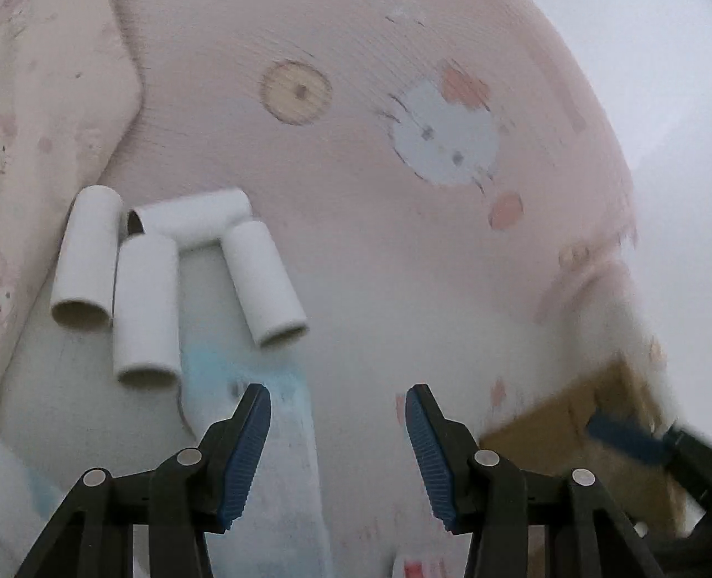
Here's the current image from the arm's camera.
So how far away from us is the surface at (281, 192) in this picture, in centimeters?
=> It's about 32.9 centimeters away.
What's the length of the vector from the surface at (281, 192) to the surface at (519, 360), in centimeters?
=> It comes to 44.6 centimeters.
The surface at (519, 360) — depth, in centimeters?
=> Maybe 51.1 centimeters.
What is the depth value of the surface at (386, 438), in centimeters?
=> Roughly 27.0 centimeters.
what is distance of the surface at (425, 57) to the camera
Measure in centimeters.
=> Looks like 28.5 centimeters.
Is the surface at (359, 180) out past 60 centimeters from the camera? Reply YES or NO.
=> NO
